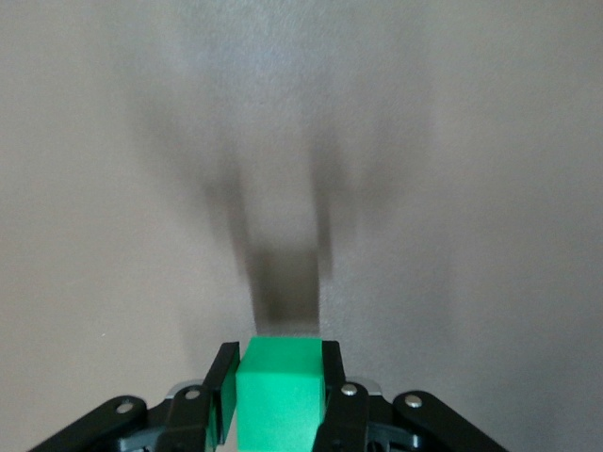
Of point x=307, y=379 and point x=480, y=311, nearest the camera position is point x=307, y=379.
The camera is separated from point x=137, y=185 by 18 centimeters.
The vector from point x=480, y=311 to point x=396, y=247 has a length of 6 centimeters.
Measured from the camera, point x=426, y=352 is 21 centimeters away.
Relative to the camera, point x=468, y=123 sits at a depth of 17 centimeters.
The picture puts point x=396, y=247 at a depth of 19 centimeters.
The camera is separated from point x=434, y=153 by 18 centimeters.
